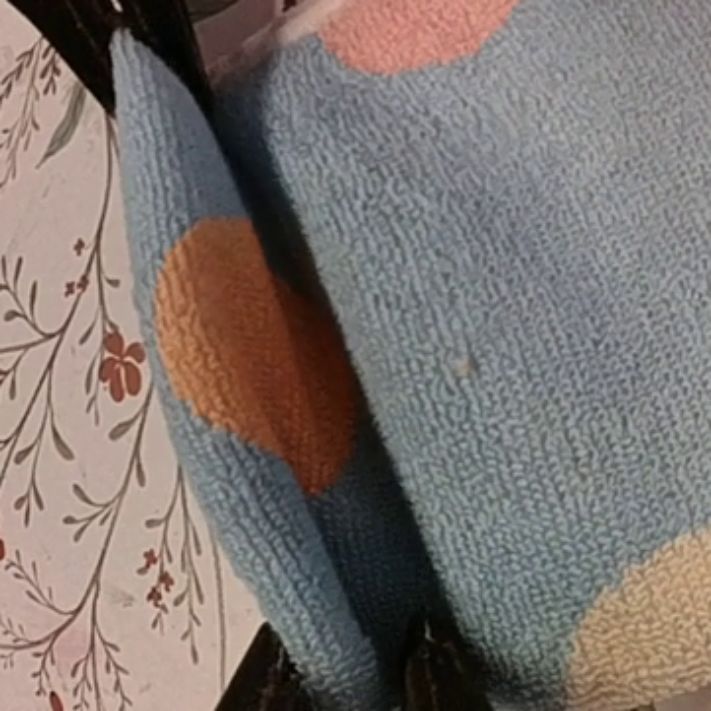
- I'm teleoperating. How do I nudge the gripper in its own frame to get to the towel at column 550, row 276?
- Right by 27 millimeters, up by 52 millimeters, forward by 19 millimeters.
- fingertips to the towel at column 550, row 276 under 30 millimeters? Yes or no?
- No.
